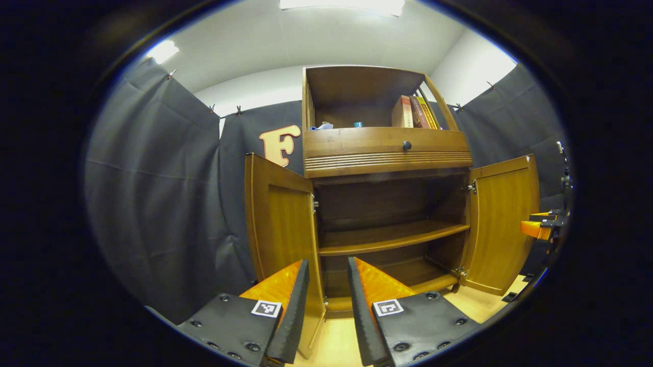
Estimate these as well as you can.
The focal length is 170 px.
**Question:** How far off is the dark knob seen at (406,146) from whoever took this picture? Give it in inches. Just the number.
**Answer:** 16.8

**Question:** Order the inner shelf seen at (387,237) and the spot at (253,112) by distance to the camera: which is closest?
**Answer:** inner shelf seen at (387,237)

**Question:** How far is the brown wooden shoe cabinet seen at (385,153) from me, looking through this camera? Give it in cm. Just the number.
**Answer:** 44.2

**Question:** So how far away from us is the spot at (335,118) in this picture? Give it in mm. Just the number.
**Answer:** 923

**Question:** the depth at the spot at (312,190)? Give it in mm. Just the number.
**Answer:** 480

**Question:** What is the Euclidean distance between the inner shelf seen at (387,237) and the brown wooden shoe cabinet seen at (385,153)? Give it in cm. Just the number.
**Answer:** 32.7

